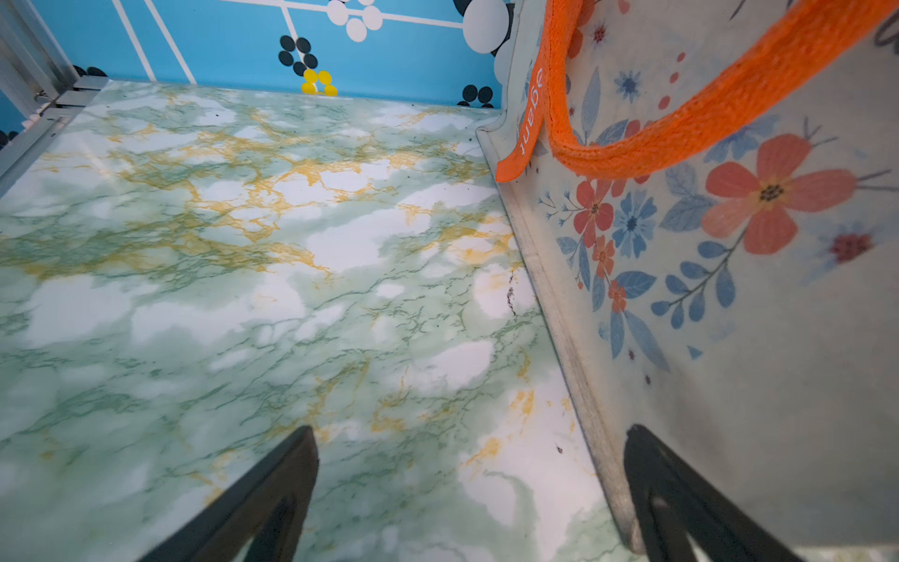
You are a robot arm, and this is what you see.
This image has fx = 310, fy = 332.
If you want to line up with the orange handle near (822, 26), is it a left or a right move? right
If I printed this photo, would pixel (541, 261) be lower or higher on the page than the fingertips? higher
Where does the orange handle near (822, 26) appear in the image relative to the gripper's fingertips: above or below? above
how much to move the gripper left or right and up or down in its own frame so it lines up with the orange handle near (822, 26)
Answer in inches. right 3.1, up 4.0
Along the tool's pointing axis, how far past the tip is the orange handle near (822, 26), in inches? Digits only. 0.8
